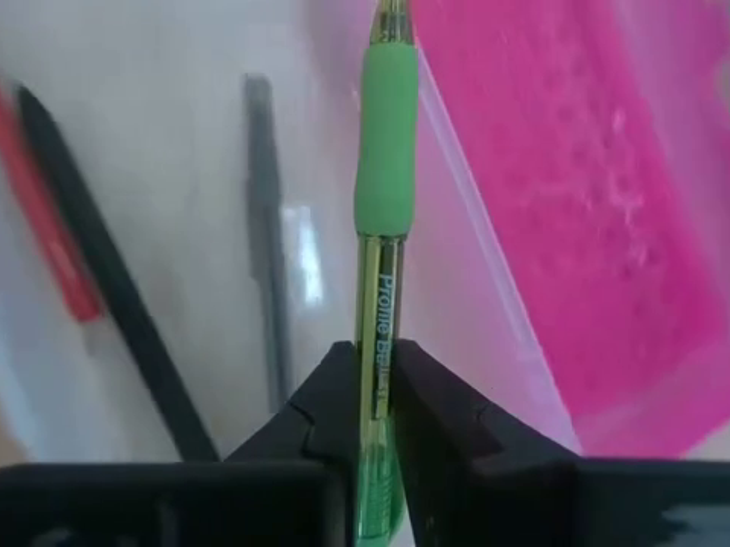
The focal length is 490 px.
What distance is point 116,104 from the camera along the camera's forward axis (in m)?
0.15

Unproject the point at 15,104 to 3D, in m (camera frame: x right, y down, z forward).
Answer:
(-0.103, -0.050, 0.137)

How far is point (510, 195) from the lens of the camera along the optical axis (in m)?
0.20

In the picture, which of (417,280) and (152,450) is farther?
(417,280)

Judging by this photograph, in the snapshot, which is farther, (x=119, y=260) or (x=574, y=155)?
(x=574, y=155)

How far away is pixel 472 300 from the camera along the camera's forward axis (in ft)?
0.58

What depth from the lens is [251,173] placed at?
0.16 m

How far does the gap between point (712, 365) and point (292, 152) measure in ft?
0.63

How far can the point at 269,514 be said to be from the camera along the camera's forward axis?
35 millimetres

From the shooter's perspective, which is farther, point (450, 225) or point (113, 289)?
point (450, 225)

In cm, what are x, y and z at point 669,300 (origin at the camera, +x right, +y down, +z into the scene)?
(13.0, 1.1, 22.3)

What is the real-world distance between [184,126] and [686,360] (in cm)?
22.1

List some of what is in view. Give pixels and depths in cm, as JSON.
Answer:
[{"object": "green pen", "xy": [385, 137], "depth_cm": 9.1}, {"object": "translucent barrel", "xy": [376, 357], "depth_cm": 9.7}, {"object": "tray", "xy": [139, 228], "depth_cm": 14.9}]

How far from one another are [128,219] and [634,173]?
205 millimetres

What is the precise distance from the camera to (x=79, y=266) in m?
0.14

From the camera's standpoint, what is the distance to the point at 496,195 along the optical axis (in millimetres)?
196

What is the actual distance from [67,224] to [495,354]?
145mm

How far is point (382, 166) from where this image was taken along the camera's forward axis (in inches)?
3.62
